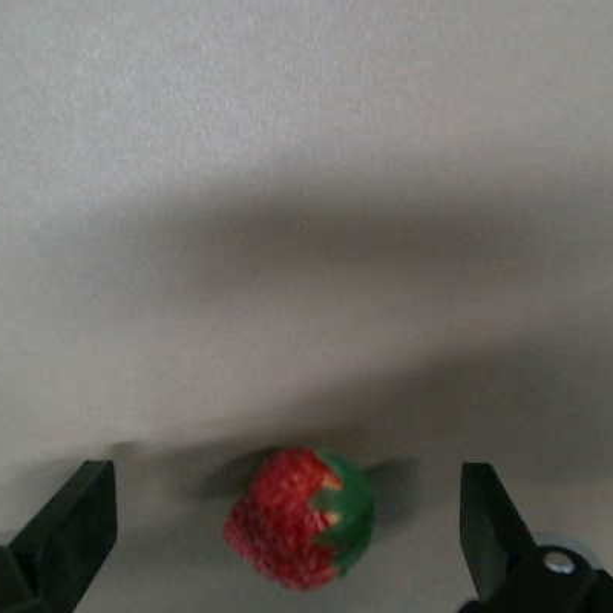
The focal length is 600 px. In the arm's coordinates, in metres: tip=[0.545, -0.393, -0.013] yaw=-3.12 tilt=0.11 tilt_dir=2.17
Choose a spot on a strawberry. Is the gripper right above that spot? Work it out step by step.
Strawberry: at (299, 524)
Where the gripper would land: (289, 476)
Error right in the picture ≈ 0.003 m
Error up in the picture ≈ -0.001 m
Picture right, in the arm's axes = (cos(yaw), sin(yaw)) = (cos(-3.12), sin(-3.12)) = (-1.000, -0.022)
Picture up, in the arm's axes = (-sin(yaw), cos(yaw)) = (0.022, -1.000)
Move = error right × picture right + error up × picture up = 0.003 × (-1.000, -0.022) + (-0.001) × (0.022, -1.000) = (-0.003, 0.001) m
New position = tip + move = (0.545, -0.393) + (-0.003, 0.001) = (0.542, -0.392) m
Length of the move = √((-0.003)² + 0.001²) = 0.003 m
Lined up (within 0.02 m)? 0.003 < 0.02, so yes
